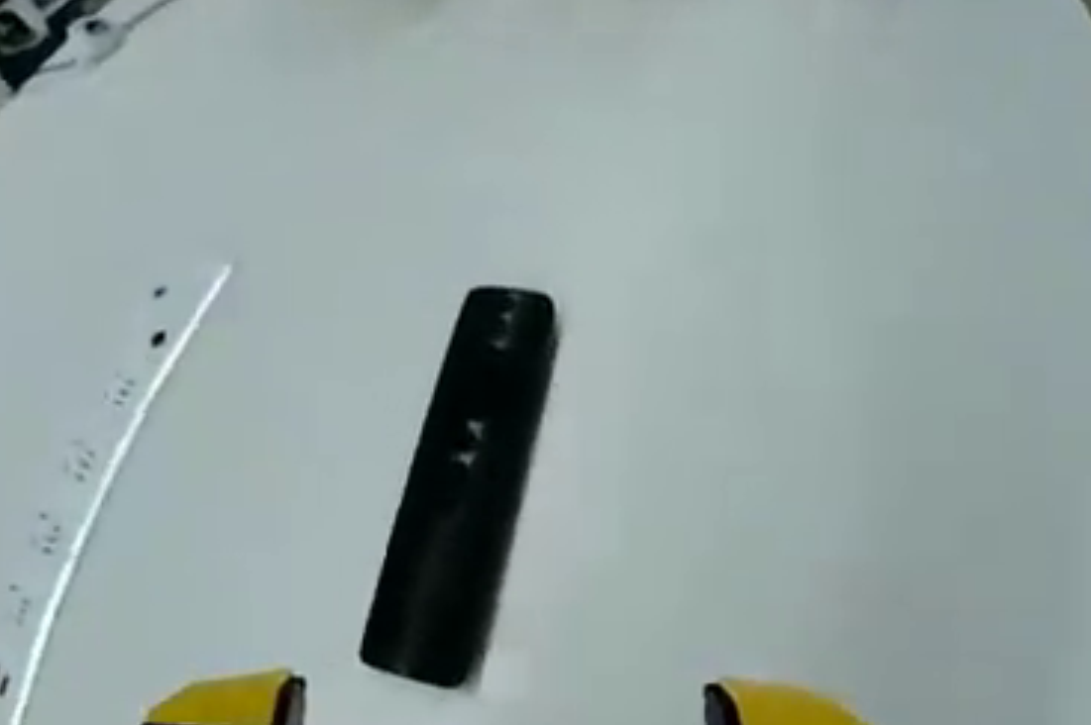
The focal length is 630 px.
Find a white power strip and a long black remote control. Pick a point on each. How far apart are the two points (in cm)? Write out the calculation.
White power strip: pixel (87, 459), depth ≈ 26.2 cm
Long black remote control: pixel (432, 613), depth ≈ 19.4 cm
Difference across the image ≈ 19.2 cm
Depth difference = 26.2 - 19.4 = 6.8 cm
Distance = √(difference across the image² + depth difference²) = √(19.2² + 6.8²) = 20.4 cm
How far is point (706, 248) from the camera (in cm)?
25.9
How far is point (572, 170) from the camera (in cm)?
29.2
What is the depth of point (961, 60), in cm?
30.1
